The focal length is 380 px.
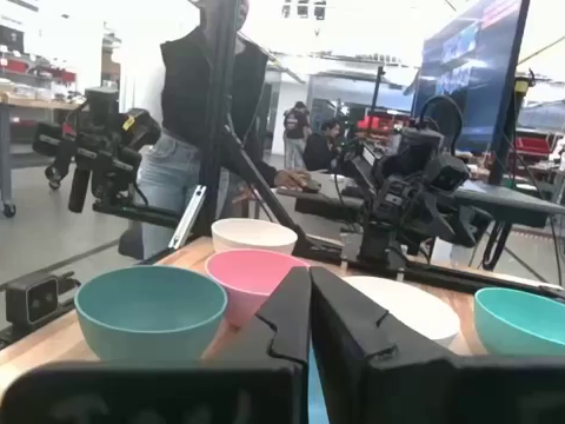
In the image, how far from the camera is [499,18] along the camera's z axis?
92.6cm

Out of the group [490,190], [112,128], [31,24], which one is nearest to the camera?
[112,128]

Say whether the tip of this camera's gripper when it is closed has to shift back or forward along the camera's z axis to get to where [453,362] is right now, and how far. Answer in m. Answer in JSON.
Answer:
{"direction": "back", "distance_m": 0.072}

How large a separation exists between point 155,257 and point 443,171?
1.624 ft

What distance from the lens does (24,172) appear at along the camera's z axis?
4.295m

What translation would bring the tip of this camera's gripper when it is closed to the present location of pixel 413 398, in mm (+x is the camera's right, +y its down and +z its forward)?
(8, 3, -65)

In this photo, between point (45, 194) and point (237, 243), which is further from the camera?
point (45, 194)

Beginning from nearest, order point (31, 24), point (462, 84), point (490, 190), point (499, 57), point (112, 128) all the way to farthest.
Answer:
point (112, 128) → point (499, 57) → point (462, 84) → point (490, 190) → point (31, 24)

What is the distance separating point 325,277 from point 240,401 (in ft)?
0.203

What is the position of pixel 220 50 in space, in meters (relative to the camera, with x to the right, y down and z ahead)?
(-0.119, -0.311, 0.729)

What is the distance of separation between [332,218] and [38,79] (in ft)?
13.593

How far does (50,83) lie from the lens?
12.938 feet

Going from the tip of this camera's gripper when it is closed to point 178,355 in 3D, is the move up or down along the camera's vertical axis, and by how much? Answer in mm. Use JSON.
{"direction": "down", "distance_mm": 111}

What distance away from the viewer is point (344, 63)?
4.040 meters

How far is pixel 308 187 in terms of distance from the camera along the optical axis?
1.152 m

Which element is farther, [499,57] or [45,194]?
[45,194]

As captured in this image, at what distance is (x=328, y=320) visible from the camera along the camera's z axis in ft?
0.263

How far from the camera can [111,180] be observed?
85.8cm

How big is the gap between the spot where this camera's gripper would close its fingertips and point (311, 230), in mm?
1039

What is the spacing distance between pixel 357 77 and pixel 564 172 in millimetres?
2693

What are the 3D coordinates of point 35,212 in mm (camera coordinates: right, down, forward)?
(-2247, 5, 3385)

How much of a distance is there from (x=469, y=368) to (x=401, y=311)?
58.7cm

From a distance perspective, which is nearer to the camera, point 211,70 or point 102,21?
point 211,70

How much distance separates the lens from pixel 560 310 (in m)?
0.523

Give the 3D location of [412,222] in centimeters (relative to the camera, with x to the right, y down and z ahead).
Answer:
(19.5, 1.5, 57.9)

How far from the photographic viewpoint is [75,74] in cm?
399.8

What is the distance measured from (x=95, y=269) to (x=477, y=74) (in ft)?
7.879
